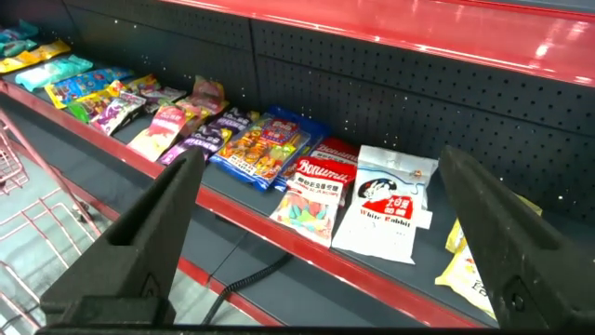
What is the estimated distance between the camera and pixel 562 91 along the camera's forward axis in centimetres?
48.4

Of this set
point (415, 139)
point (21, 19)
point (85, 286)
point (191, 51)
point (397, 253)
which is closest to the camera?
point (85, 286)

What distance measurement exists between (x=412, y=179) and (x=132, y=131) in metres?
0.708

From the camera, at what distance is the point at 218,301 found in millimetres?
903

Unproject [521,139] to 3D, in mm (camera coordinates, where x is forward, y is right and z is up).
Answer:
(559, 406, 58)

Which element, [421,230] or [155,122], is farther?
[155,122]

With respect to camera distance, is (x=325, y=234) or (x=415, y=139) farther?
(x=415, y=139)

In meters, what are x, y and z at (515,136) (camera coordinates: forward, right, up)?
(0.562, 0.398, 0.063)

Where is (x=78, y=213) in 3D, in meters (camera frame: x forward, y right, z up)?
(1.231, -0.896, -0.174)

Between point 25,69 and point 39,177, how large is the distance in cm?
51.3

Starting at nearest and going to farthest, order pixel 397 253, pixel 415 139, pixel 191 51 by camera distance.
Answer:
pixel 397 253 → pixel 415 139 → pixel 191 51

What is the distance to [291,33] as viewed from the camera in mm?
655

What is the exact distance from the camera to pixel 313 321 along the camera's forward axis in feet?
2.782

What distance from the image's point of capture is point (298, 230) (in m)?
0.565

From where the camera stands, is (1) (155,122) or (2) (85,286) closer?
(2) (85,286)

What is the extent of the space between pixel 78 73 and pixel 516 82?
48.93 inches

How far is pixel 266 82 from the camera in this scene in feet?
2.564

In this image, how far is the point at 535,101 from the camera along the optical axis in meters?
0.511

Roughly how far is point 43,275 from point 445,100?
1379 mm

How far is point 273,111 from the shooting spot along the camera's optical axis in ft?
2.593

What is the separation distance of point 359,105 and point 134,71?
828mm

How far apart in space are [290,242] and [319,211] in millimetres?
79

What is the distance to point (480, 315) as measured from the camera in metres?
0.459
